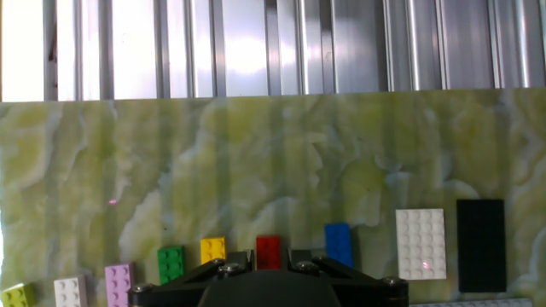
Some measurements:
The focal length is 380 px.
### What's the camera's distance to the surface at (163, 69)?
27.8 centimetres

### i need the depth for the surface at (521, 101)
27.7 centimetres

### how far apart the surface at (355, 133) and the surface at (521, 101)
12.1 centimetres

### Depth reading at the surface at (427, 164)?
27.4 centimetres

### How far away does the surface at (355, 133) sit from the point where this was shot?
27.5 centimetres

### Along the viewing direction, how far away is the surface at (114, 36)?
27.9 centimetres

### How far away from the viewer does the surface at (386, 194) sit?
27.2 centimetres

